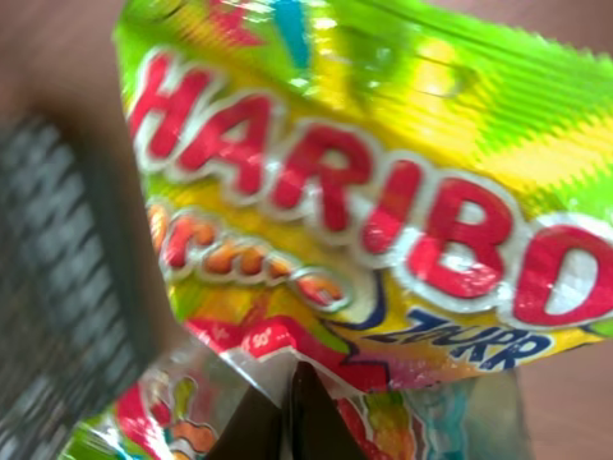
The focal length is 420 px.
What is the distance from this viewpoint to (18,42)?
451 millimetres

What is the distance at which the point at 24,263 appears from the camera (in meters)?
0.350

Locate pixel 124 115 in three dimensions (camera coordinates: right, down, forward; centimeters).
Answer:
(-16.7, -10.5, 37.1)

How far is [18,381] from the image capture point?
367 millimetres

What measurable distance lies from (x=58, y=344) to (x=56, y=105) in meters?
0.261

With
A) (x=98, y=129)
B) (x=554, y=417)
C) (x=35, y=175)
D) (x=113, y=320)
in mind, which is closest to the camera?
(x=554, y=417)

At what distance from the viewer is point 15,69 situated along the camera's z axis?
0.480 meters

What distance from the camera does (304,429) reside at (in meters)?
0.063

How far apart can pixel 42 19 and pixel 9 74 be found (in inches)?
5.97

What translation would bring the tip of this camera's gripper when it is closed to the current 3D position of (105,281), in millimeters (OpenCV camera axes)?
(-209, 21, 334)

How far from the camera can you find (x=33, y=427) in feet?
1.291

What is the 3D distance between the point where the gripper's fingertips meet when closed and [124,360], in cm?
45.2

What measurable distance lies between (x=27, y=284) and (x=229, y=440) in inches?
14.97

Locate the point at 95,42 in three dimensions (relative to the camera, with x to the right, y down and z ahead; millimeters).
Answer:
(-188, -166, 357)

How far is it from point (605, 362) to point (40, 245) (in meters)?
0.414

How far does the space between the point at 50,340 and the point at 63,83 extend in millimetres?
264

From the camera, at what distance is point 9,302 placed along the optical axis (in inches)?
13.57

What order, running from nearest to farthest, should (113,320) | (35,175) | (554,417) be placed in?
1. (554,417)
2. (35,175)
3. (113,320)

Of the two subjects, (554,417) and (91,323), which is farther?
(91,323)

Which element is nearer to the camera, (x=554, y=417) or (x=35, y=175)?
(x=554, y=417)

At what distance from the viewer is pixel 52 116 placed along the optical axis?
46.9 cm

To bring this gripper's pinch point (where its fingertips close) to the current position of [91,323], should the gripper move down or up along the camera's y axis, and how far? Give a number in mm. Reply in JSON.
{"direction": "down", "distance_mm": 65}

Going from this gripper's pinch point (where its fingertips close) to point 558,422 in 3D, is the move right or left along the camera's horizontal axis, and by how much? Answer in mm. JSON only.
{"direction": "right", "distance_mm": 140}

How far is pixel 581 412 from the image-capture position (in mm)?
218

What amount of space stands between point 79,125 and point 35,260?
0.149 meters

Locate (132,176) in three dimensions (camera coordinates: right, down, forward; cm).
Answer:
(-17.6, -5.3, 40.8)

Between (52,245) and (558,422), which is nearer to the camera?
(558,422)
